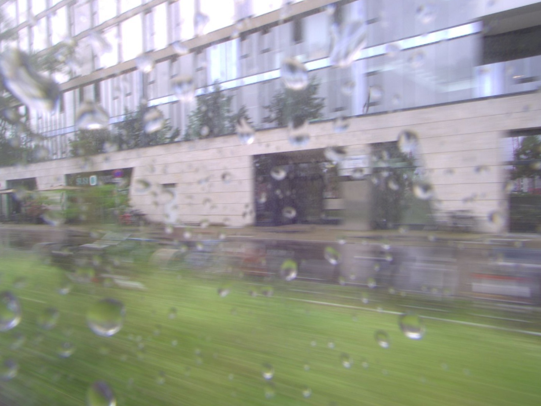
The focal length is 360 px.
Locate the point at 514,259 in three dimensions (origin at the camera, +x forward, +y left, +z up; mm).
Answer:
(3822, -2552, -571)

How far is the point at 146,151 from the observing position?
76.0ft

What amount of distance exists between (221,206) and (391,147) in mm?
9495

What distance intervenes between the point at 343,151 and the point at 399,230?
14.9ft

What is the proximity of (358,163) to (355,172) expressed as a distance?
35 centimetres

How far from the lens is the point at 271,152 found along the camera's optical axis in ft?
60.2

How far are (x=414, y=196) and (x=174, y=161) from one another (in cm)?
1369

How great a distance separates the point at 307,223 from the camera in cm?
2172

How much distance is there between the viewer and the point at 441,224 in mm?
14242

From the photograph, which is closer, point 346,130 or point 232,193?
point 346,130

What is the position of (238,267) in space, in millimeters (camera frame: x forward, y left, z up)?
(5593, 505, -967)

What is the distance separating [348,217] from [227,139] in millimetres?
8142

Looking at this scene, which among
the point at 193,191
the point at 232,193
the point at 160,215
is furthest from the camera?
the point at 160,215

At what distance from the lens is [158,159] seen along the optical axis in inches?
889

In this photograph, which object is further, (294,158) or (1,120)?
(294,158)

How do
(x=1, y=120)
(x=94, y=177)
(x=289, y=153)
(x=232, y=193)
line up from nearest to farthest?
(x=94, y=177), (x=1, y=120), (x=289, y=153), (x=232, y=193)

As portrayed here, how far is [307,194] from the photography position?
22.1 m

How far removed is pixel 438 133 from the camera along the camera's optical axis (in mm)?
14391

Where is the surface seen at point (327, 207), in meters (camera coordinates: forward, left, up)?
(19.36, -3.07, -0.22)

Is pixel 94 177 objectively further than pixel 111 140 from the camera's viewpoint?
No

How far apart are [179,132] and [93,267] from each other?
62.5 feet

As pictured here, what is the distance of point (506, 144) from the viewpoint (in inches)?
583

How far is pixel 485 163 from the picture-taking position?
1362cm
